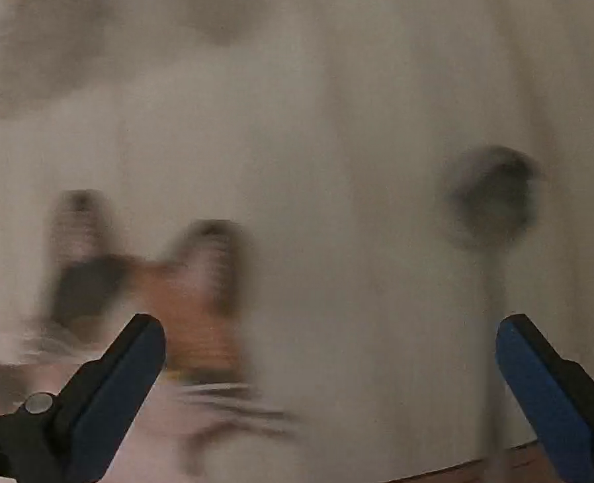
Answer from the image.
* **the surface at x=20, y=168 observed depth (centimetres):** 17
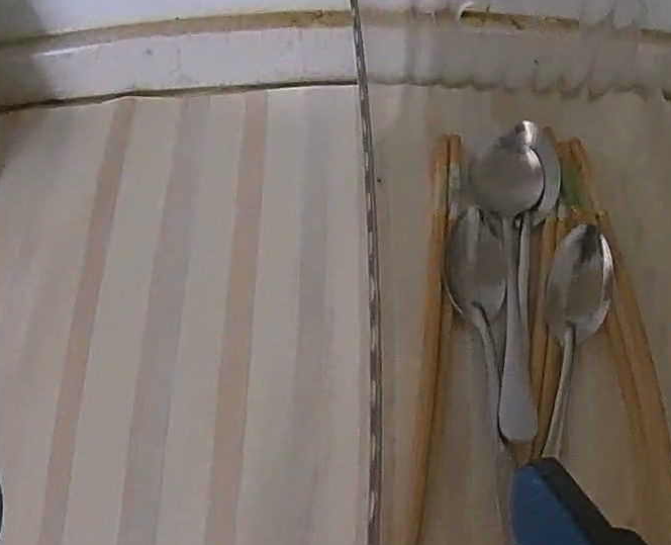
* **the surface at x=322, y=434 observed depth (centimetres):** 26
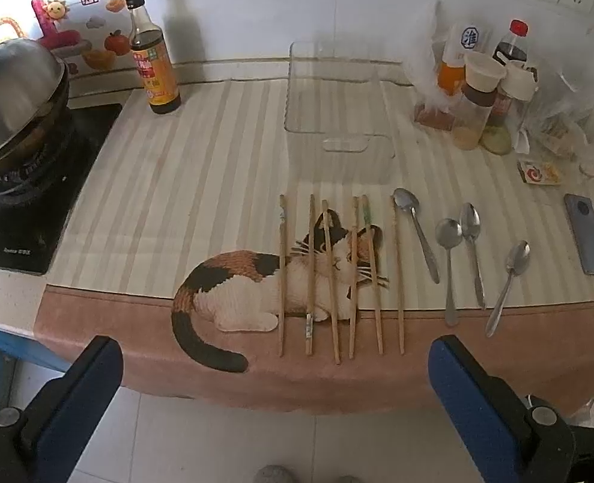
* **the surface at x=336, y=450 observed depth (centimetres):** 101
